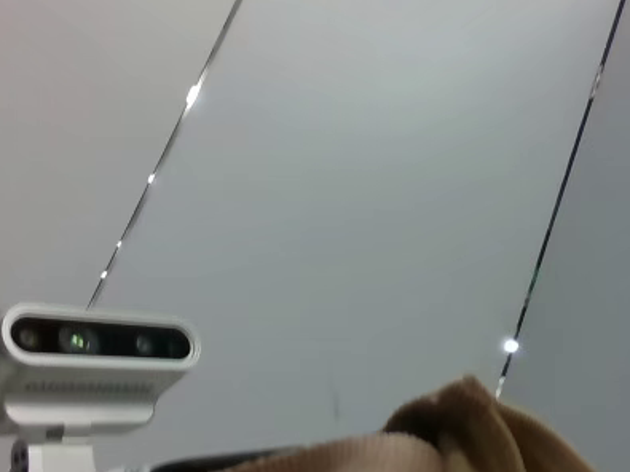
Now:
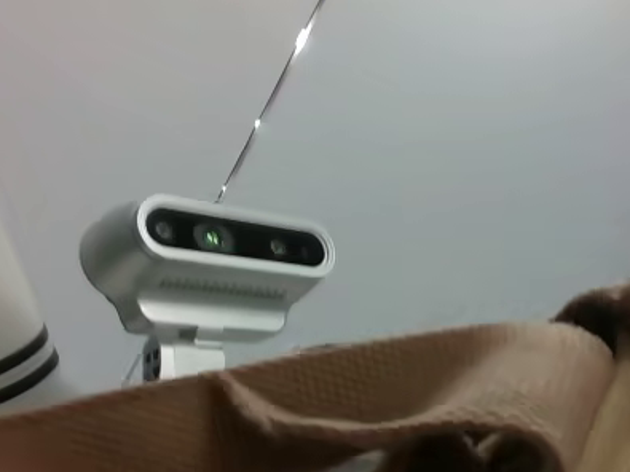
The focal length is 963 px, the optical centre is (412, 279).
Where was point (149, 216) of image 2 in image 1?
[13, 325]
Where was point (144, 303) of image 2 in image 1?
[10, 406]
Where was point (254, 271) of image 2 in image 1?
[119, 370]
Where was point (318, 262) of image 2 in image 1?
[184, 355]
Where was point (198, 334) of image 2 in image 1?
[65, 431]
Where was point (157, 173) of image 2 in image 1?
[36, 249]
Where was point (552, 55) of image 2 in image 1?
[428, 120]
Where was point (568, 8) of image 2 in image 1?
[441, 76]
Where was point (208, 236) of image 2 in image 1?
[73, 339]
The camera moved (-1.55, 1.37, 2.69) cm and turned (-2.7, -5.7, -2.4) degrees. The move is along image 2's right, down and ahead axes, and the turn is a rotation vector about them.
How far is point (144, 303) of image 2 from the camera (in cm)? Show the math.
In image 1: (10, 406)
Lens distortion: small
Without the rotation = (10, 406) rotated by (2.7, 5.7, 2.4) degrees = (116, 342)
Parallax in y = 342 - 303 = 39 px
Pixels from centre = 342 - 279 = 63 px
Depth = (focal length * move down - pixels from centre * move ahead) / parallax = (963 * 1.37 - 63 * 2.69) / 39 = (1319.31 - 169.47) / 39 = 1149.84 / 39 = 29.5 cm
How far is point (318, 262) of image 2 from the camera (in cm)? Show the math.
In image 1: (184, 355)
Lens distortion: small
Without the rotation = (184, 355) rotated by (2.7, 5.7, 2.4) degrees = (282, 301)
Parallax in y = 301 - 262 = 39 px
Pixels from centre = 301 - 279 = 22 px
Depth = (focal length * move down - pixels from centre * move ahead) / parallax = (963 * 1.37 - 22 * 2.69) / 39 = (1319.31 - 59.18) / 39 = 1260.13 / 39 = 32.3 cm
